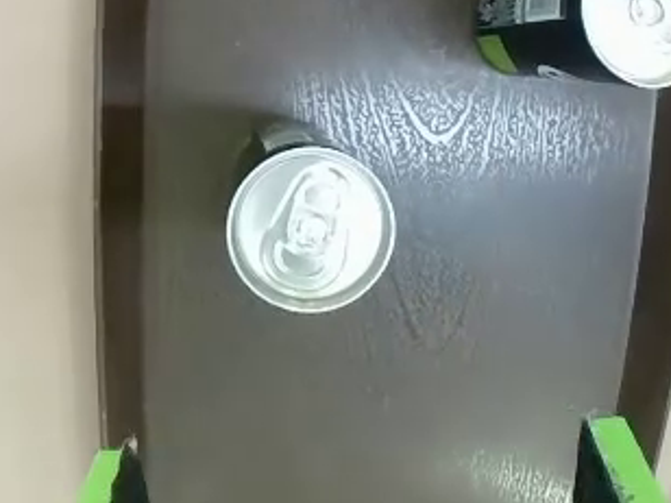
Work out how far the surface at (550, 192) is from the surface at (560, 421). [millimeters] about 125 mm
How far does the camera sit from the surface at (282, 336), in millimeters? about 372 mm
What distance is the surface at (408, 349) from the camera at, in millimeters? about 383 mm
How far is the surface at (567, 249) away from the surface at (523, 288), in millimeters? about 30 mm
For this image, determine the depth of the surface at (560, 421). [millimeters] about 407 mm
